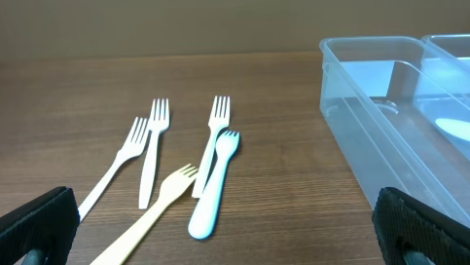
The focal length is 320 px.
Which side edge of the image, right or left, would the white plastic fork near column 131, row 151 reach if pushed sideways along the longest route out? right
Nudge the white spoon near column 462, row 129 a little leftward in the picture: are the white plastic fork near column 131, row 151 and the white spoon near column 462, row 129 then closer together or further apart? closer together
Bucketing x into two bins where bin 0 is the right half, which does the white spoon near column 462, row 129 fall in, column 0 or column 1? column 0
